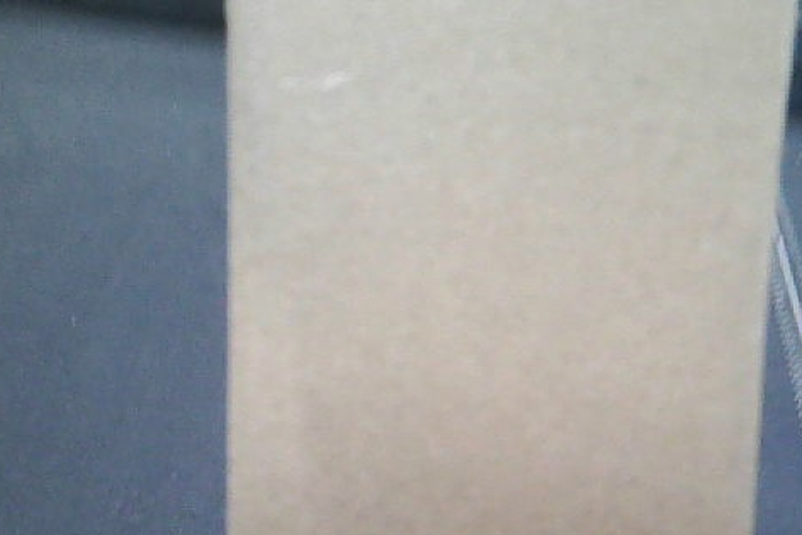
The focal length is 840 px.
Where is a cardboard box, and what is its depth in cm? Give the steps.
Pixel: (502, 410)
Edges: (230, 407), (760, 407)
Size in pixels = 760 - 230 = 530 px
Physical size: about 4.8 cm
Depth = focal length * physical size / size in pixels = 840 * 4.8 / 530 = 7.6 cm
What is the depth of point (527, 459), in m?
0.07
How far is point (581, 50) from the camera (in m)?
0.07
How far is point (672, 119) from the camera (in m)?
0.07
